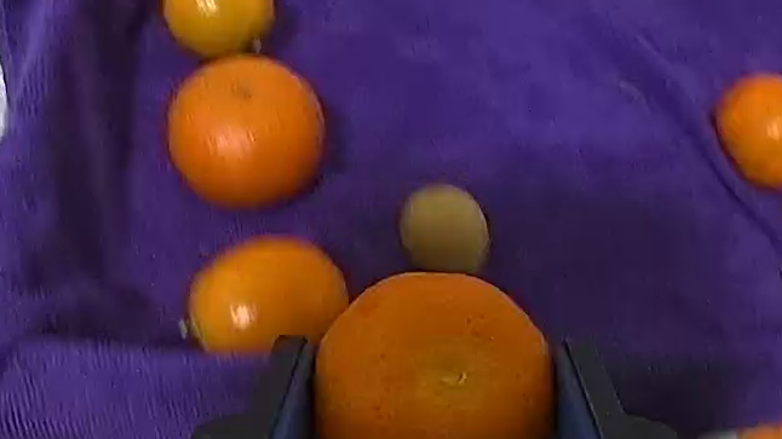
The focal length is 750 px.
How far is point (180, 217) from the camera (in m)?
0.191
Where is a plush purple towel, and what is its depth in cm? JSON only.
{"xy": [542, 52], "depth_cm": 27.8}
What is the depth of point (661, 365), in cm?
16.9
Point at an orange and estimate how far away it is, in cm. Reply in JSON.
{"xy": [435, 374], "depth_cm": 10.5}
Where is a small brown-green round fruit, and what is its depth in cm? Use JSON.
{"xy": [442, 226], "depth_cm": 19.3}
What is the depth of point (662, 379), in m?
0.171
